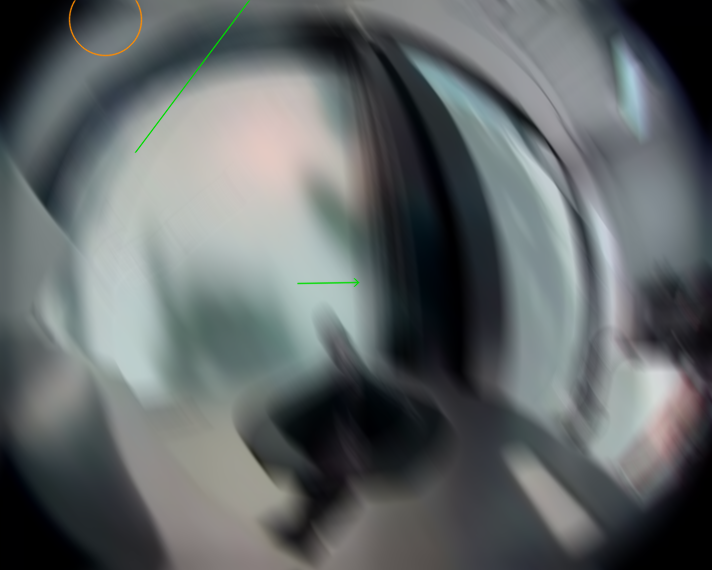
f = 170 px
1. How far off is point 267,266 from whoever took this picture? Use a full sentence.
From the viewpoint of this photo, point 267,266 is 168 mm away.
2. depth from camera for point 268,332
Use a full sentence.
From where the picture was taken, point 268,332 is about 160 mm away.
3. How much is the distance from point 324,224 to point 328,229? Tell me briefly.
The 3D distance between point 324,224 and point 328,229 comes to 9 mm.
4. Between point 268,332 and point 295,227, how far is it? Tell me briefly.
The distance of point 295,227 from point 268,332 is about 118 mm.
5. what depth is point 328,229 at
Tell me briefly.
The depth at point 328,229 is 190 mm.
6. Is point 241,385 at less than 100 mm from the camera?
no
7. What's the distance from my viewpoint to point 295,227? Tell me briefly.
Looking through the camera, point 295,227 is about 181 mm away.
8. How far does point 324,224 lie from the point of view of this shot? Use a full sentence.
From where the picture was taken, point 324,224 is about 189 mm away.
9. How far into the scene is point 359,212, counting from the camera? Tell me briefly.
Looking through the camera, point 359,212 is about 189 mm away.
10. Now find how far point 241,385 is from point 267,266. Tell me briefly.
The distance of point 267,266 from point 241,385 is about 134 mm.
